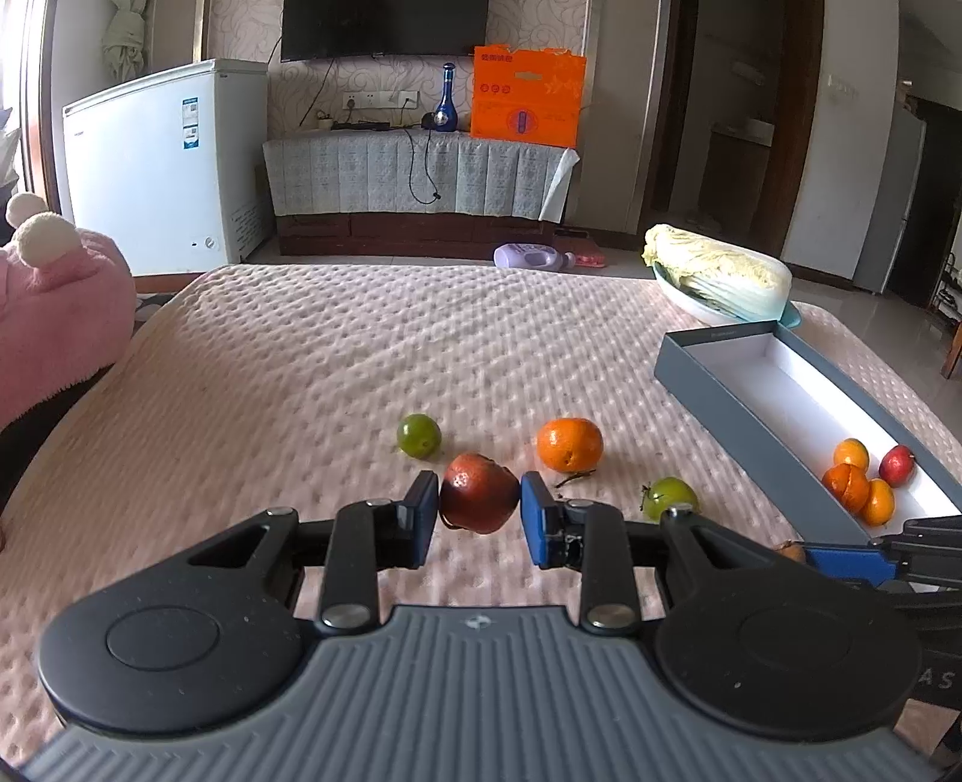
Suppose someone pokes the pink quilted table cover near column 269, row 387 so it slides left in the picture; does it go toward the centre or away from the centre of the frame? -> away from the centre
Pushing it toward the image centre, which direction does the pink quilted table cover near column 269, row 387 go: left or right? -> right
